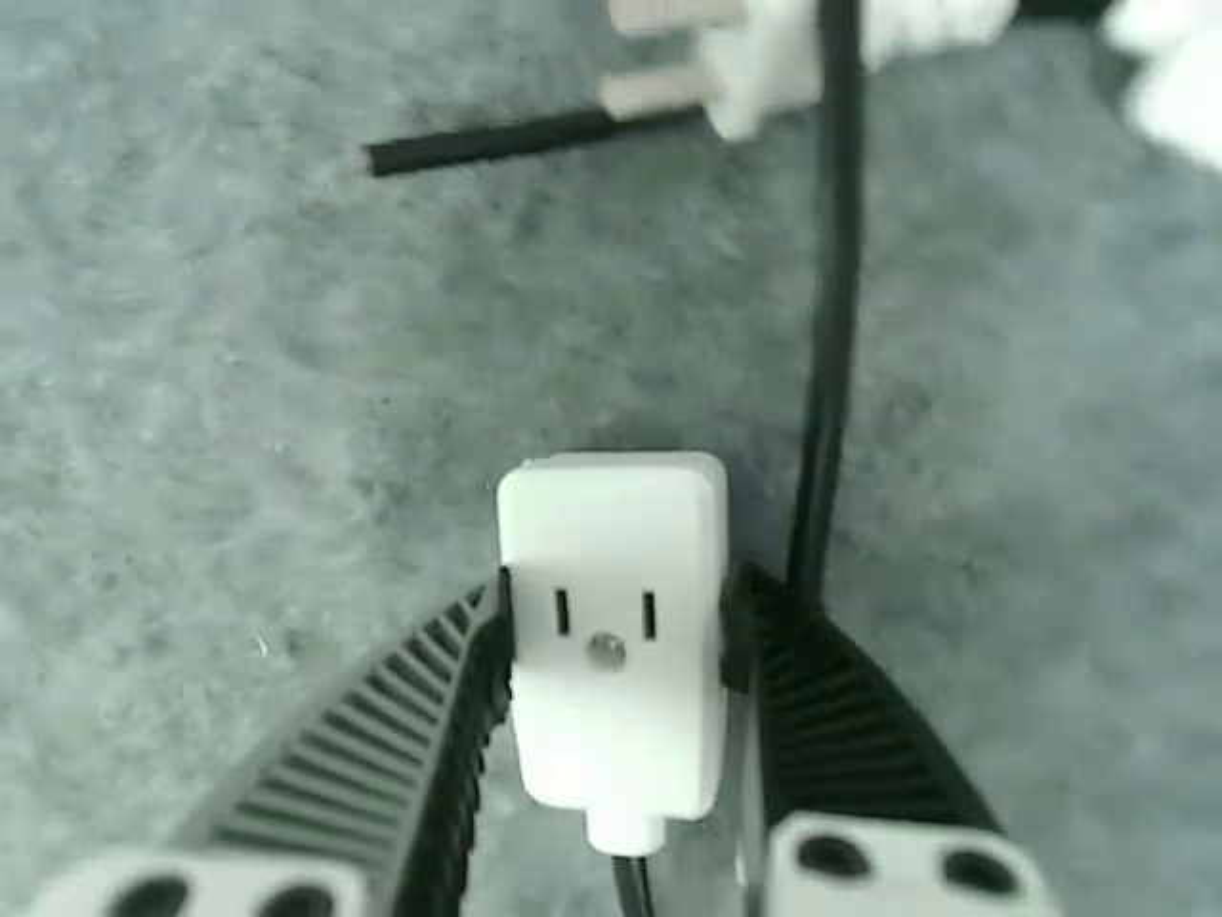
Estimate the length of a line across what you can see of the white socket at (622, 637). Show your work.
Actual size ≈ 2.7 cm
Opposite edges: (515, 639), (719, 636)
Apparent size = √((719 - 515)² + (639 - 636)²) = 204 px
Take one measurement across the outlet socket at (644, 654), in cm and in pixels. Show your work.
Actual size ≈ 2.7 cm
Opposite edges: (518, 654), (720, 654)
Apparent size = 720 - 518 = 202 px
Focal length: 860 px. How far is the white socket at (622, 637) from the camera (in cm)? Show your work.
Depth = focal length · actual size / apparent size = 860 · 2.7 / 204 = 11.4 cm
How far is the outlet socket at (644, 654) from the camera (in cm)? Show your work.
Depth = focal length · actual size / apparent size = 860 · 2.7 / 202 = 11.5 cm
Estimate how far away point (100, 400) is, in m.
0.14
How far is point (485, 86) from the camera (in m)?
0.13
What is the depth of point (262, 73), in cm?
13.2
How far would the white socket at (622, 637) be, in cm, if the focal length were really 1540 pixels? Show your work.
Depth = focal length · actual size / apparent size = 1540 · 2.7 / 204 = 20.4 cm
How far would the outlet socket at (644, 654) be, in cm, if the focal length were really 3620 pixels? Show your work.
Depth = focal length · actual size / apparent size = 3620 · 2.7 / 202 = 48.4 cm
